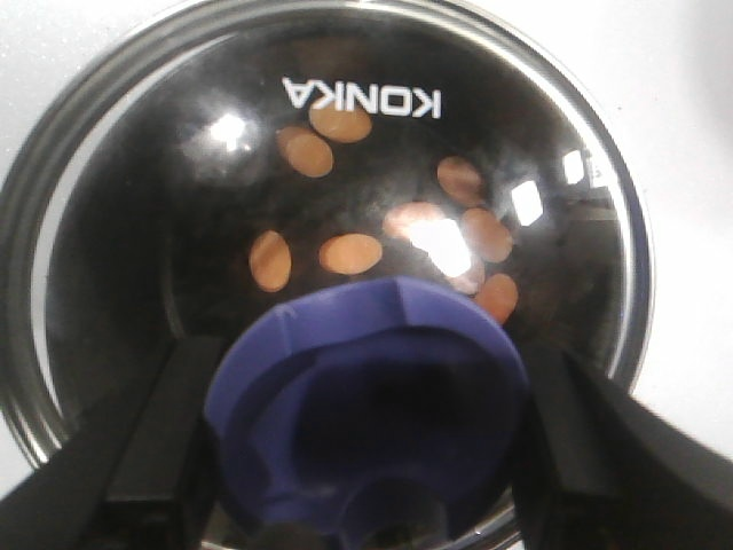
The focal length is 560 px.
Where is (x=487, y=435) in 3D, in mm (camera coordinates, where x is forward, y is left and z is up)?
(97, -21, -32)

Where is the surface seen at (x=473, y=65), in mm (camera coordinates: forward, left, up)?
(207, -39, 68)

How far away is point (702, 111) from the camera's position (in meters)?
0.253

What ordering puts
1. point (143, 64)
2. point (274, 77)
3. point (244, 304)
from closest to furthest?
point (143, 64), point (274, 77), point (244, 304)

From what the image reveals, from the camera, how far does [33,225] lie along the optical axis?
16.4cm

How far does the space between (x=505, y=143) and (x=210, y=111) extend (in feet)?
0.359

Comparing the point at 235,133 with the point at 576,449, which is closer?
the point at 576,449

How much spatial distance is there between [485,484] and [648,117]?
0.684 feet

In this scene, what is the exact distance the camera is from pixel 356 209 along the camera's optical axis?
0.227m

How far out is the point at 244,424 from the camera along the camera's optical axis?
9.2 cm

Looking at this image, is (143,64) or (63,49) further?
(63,49)

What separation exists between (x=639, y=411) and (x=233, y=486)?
6.6cm

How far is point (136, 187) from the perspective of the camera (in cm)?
18.7

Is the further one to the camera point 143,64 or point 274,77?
point 274,77

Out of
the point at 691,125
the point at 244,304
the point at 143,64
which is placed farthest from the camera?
the point at 691,125

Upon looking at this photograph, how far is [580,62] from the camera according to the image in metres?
0.242

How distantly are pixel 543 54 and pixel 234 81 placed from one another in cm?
11.1

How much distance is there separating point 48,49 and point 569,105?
19.6 cm

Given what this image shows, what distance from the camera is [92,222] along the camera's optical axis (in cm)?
17.8

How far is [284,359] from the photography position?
88mm

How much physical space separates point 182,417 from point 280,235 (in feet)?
0.455

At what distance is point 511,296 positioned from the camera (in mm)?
223

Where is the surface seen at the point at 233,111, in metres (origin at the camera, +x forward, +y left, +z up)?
(0.197, 0.047, 0.049)
